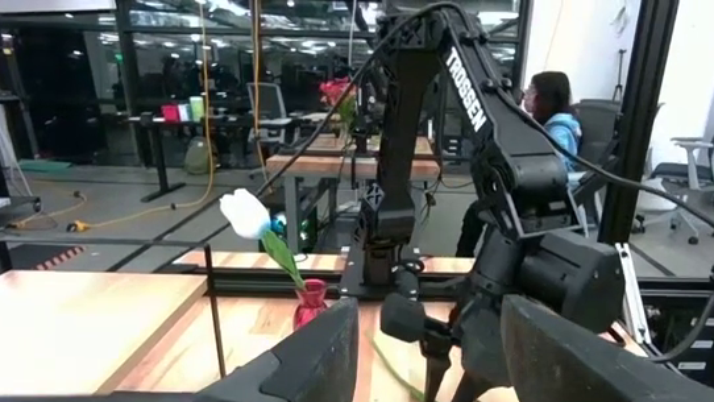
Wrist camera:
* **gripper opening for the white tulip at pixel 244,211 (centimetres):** 3.2
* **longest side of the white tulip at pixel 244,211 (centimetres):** 4.8
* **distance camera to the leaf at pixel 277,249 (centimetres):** 42.9
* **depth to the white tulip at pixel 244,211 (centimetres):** 38.9
